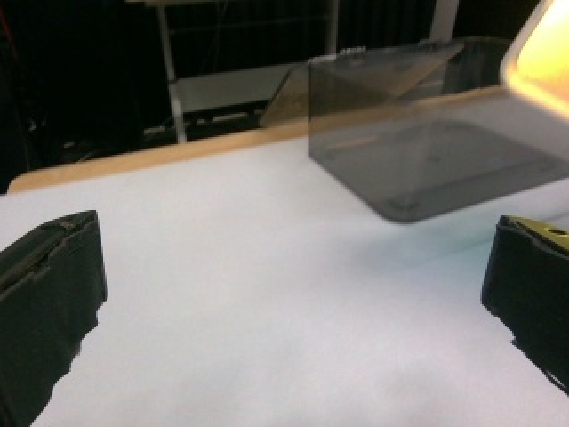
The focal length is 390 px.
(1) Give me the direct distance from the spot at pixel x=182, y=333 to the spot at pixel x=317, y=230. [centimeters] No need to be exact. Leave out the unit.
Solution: 14
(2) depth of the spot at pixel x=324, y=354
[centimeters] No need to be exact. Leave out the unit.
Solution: 22
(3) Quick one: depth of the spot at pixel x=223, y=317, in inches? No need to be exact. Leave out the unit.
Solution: 9
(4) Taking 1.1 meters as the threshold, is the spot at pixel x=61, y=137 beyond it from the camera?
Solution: Yes
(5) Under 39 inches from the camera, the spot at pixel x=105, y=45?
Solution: No
